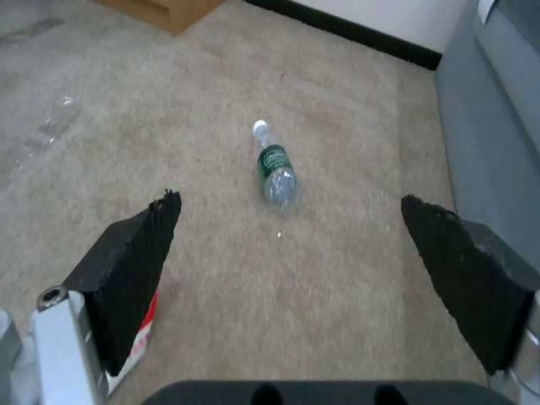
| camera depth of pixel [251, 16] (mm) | 1013 |
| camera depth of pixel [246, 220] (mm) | 472 |
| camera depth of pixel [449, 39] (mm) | 895 |
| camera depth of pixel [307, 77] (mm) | 808 |
